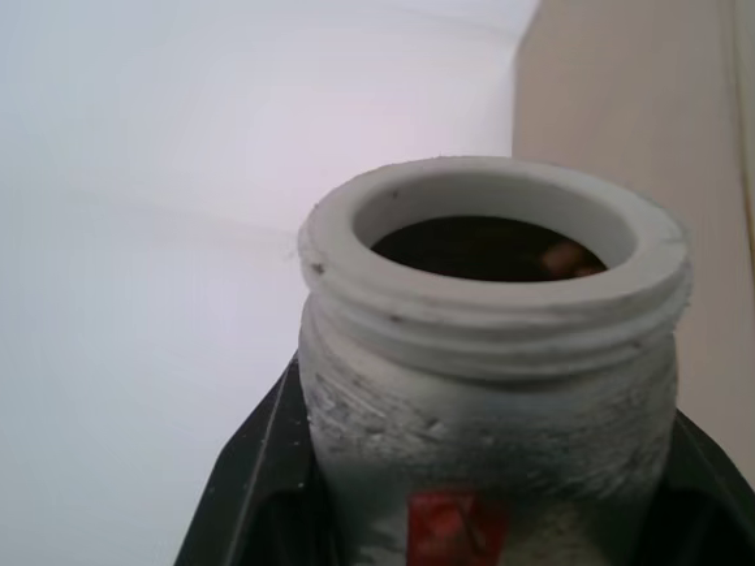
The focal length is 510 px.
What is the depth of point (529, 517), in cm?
5.7
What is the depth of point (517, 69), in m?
0.779
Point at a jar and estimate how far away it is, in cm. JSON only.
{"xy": [522, 396], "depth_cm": 5.2}
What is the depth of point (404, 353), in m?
0.052
